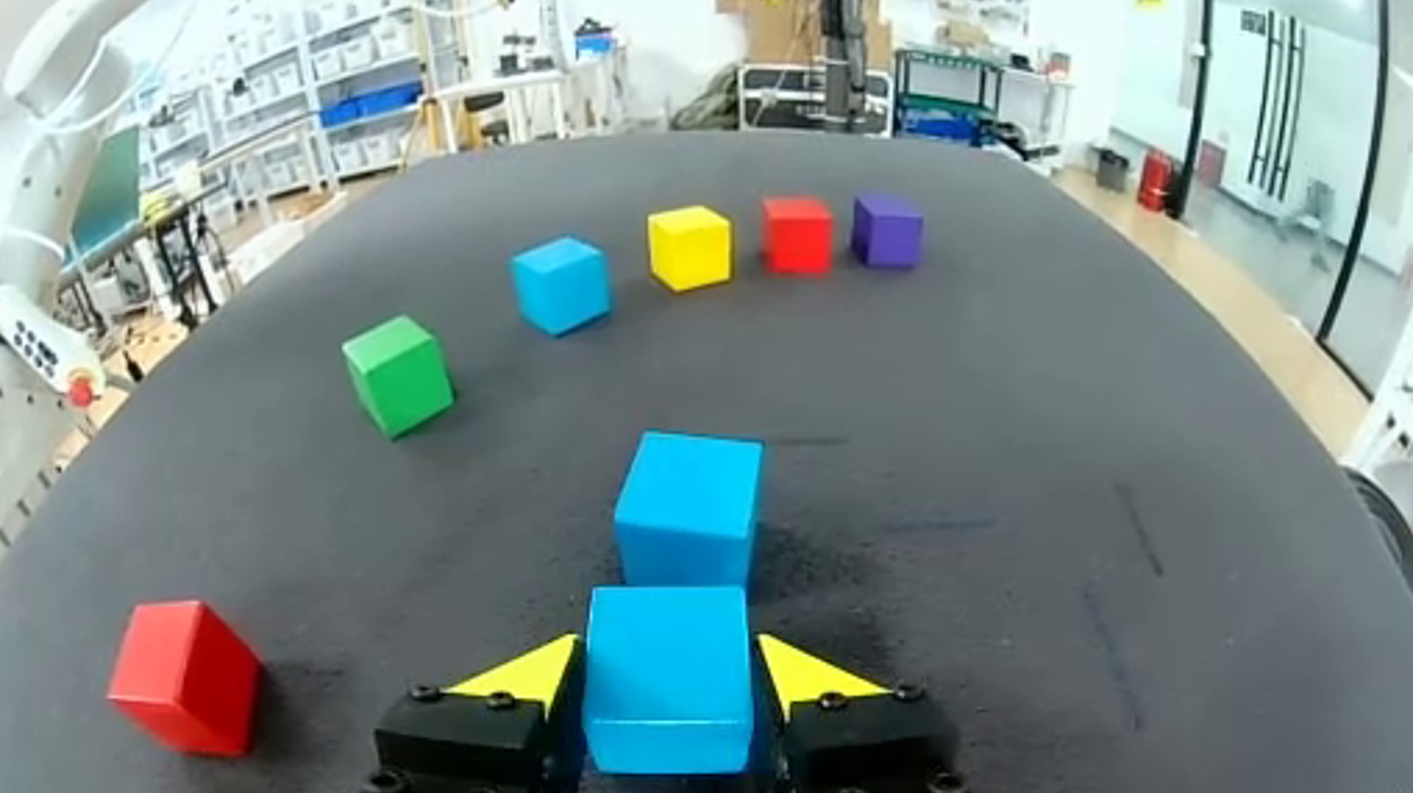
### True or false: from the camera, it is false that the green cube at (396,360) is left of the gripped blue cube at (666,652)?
False

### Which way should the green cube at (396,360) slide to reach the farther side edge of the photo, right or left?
Right

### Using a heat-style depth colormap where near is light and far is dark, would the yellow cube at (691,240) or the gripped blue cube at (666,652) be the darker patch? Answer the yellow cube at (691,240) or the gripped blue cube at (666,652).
The yellow cube

